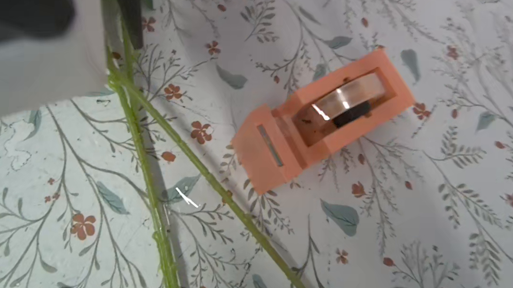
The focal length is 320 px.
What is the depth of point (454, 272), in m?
0.25
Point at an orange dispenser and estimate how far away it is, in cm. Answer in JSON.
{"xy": [337, 116], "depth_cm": 20.4}
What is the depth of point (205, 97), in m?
0.25
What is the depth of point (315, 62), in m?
0.28
